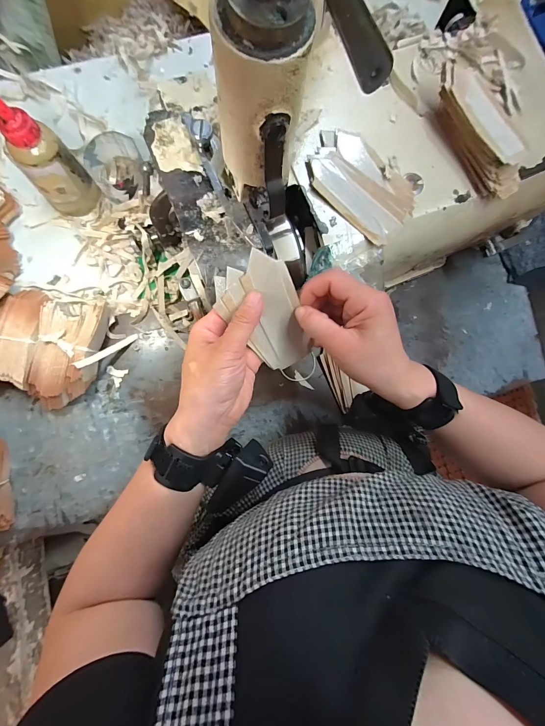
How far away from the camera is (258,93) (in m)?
0.15

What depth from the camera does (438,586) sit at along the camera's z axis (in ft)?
0.53

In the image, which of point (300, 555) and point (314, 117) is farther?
point (314, 117)

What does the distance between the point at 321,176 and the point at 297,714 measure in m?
0.38

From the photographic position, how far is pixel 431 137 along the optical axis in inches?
12.59

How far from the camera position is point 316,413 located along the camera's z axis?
0.44 meters

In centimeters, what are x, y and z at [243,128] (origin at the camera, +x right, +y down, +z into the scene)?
(-1.7, -13.6, 17.6)

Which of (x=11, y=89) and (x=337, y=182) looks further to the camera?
(x=11, y=89)

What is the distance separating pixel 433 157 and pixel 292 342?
0.813ft

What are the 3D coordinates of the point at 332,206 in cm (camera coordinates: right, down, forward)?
(6.0, -15.7, 30.6)

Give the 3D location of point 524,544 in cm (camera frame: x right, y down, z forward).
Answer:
(14.7, 10.6, 17.8)

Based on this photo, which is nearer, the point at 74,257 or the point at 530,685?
the point at 530,685

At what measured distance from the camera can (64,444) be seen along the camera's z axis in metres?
0.40

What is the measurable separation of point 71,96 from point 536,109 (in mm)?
583

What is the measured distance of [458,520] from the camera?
0.19m

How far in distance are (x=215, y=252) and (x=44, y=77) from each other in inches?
15.87

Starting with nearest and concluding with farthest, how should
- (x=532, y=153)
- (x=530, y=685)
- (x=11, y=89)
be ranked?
(x=530, y=685)
(x=532, y=153)
(x=11, y=89)

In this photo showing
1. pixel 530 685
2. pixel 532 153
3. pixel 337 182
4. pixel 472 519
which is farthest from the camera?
pixel 532 153

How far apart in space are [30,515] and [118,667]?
10.47 inches

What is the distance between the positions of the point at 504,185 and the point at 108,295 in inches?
18.81

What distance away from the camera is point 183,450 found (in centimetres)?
23.7

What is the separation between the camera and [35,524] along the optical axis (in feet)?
1.26

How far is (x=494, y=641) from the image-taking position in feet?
0.48
